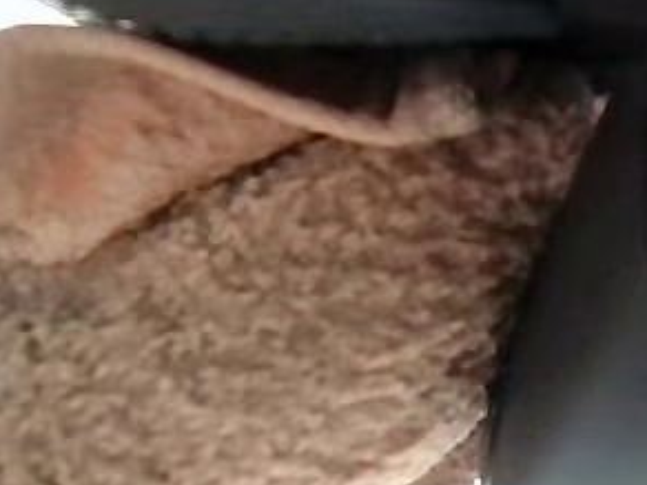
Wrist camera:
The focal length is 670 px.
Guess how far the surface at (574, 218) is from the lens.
approx. 6.6 centimeters
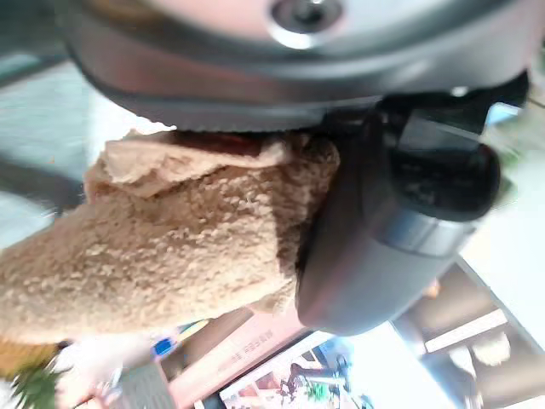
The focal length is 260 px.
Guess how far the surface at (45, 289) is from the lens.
approx. 7.9 centimeters
